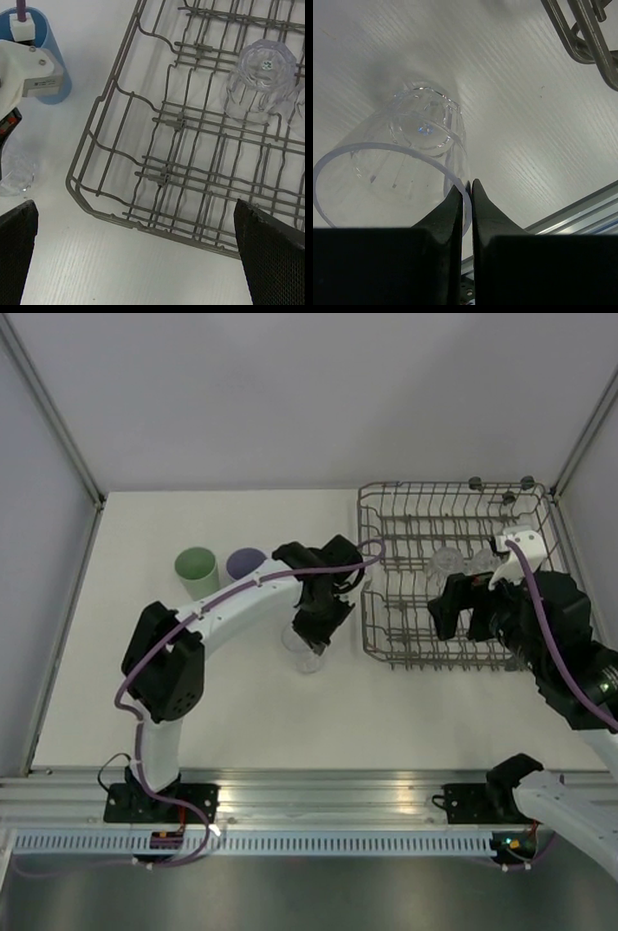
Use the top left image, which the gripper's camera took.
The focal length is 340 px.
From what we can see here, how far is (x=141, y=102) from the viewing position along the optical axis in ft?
1.640

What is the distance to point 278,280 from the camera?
101mm

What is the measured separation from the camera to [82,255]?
17.14 inches

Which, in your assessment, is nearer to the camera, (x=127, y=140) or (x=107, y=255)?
(x=107, y=255)

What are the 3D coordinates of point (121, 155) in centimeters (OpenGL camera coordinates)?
(-4.4, -0.4, -47.5)

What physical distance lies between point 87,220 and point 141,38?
0.962ft

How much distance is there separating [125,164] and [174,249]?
13.2 centimetres

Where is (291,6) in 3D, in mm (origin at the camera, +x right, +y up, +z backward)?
(210, 221, -524)

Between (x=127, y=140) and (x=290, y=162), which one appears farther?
(x=127, y=140)

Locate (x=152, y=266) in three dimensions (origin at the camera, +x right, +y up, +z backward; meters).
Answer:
(0.000, -0.143, -0.423)

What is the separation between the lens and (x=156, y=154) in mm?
468

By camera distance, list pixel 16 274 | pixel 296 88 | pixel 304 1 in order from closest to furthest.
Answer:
1. pixel 16 274
2. pixel 296 88
3. pixel 304 1

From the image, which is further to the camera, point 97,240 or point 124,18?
point 124,18

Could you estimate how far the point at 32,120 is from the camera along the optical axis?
0.508m

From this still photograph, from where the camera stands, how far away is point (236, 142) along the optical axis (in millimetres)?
463

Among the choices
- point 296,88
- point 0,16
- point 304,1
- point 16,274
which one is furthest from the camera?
point 304,1

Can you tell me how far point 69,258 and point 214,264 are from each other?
186mm

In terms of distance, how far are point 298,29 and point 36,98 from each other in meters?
0.408

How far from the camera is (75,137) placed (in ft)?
1.613

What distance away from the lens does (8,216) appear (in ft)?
0.393

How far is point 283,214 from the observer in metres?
0.424

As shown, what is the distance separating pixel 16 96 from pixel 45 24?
0.621 ft

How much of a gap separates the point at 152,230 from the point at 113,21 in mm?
363
